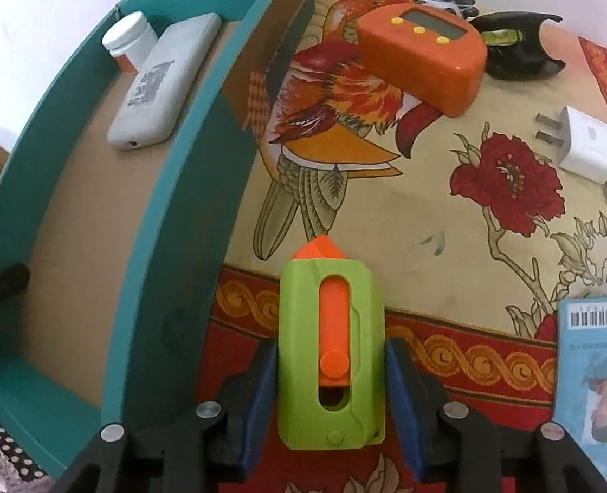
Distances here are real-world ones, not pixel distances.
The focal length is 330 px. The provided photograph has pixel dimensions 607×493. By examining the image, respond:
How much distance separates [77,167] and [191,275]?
16.8 centimetres

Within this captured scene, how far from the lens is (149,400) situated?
10.2cm

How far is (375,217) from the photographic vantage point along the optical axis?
5.67 inches

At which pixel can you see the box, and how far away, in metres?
(160, 200), 0.107 metres

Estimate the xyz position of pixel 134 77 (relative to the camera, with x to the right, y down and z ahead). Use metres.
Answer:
(-0.144, -0.142, 0.228)

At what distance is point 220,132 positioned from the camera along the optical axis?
13.1cm

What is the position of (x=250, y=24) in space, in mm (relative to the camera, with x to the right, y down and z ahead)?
(-28, -107, 134)

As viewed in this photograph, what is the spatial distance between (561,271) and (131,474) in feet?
0.561

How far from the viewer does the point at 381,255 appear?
138 mm

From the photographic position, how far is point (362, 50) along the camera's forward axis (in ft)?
0.514

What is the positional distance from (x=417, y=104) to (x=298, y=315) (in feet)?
0.415

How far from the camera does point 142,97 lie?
18.8cm

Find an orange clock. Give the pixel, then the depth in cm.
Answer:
[423,51], 12.7 cm

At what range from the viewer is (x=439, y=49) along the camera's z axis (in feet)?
0.409

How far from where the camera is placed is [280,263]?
0.482 feet

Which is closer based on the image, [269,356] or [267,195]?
[269,356]

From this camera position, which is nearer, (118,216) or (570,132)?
(570,132)

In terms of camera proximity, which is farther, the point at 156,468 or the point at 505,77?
the point at 505,77

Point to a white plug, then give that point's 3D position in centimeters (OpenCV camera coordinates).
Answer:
[583, 143], at (13.5, -5.3, 11.5)

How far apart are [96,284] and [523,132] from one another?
25.2cm
